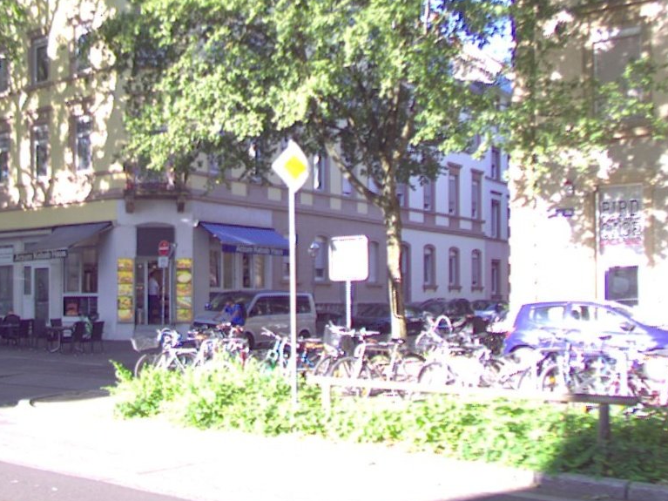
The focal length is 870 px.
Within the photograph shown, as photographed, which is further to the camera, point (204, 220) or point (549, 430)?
point (204, 220)

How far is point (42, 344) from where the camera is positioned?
27471mm

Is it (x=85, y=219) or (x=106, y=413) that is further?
(x=85, y=219)

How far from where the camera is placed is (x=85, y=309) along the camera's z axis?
97.4 feet

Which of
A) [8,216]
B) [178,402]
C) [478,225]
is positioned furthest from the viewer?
[478,225]

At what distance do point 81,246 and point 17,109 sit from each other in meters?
5.95

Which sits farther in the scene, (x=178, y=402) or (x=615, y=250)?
(x=615, y=250)

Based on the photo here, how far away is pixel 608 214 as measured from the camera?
20.9 m

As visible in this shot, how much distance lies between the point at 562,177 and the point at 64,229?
55.4 ft

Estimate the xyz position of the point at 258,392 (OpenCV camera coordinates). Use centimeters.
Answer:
(-98, 175, 1099)

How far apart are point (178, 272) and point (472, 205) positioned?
2450 centimetres

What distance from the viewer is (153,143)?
60.9 ft

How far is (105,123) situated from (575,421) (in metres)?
24.1

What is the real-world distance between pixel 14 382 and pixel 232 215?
49.7ft

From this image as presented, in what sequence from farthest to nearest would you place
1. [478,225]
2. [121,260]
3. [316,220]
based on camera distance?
1. [478,225]
2. [316,220]
3. [121,260]

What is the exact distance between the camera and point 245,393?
11.3 metres

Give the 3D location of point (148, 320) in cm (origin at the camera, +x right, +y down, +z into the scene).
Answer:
(-650, 234, 2969)

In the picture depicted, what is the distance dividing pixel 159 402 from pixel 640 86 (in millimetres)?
13917

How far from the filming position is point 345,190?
38.8 meters

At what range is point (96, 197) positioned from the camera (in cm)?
2933

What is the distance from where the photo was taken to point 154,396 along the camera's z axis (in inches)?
448

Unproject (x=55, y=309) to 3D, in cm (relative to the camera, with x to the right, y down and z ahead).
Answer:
(-1016, 209, 3045)

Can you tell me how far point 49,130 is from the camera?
101 feet
